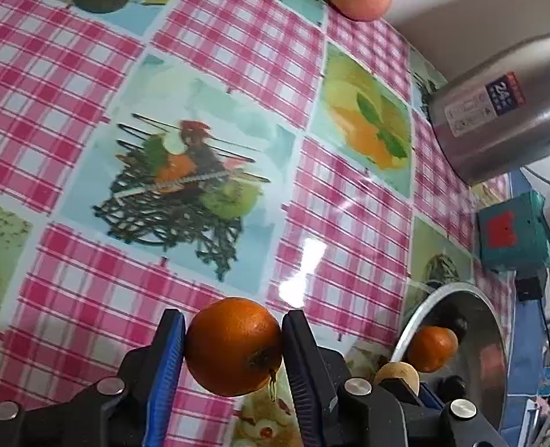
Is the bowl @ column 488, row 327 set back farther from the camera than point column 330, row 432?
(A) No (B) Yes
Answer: (B)
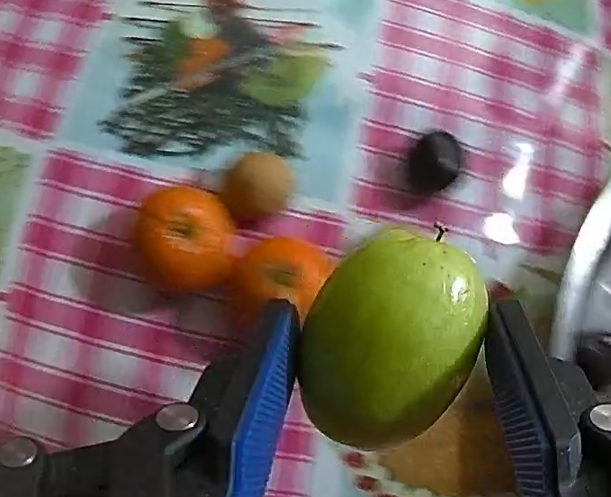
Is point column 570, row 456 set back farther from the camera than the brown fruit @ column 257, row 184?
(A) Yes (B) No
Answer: (B)
